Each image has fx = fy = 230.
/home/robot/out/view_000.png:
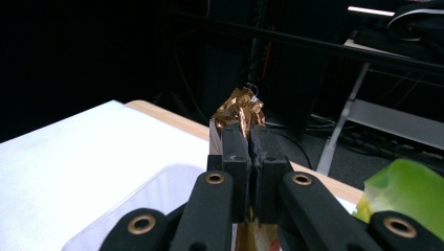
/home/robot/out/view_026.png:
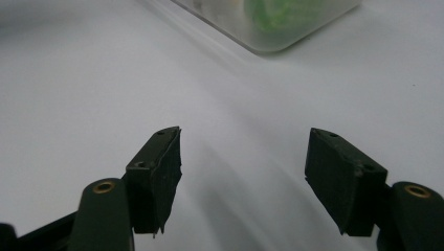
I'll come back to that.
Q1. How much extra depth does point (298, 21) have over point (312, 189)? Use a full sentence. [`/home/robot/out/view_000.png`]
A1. The depth gap between point (312, 189) and the farther point (298, 21) is 1.4 m.

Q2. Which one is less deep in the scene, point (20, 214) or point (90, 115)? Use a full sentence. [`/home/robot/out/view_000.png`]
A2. Measured from the camera, the closer of point (20, 214) and point (90, 115) is point (20, 214).

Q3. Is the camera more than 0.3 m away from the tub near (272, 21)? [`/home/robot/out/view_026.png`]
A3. no

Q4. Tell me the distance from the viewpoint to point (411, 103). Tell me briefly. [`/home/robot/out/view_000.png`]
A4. Point (411, 103) lies at roughly 1.4 m from the camera.

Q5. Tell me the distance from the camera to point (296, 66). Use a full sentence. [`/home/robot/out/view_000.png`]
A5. The distance between the camera and point (296, 66) comes out to 1.4 m.

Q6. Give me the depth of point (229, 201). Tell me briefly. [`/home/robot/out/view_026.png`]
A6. Point (229, 201) is at a depth of 0.1 m.

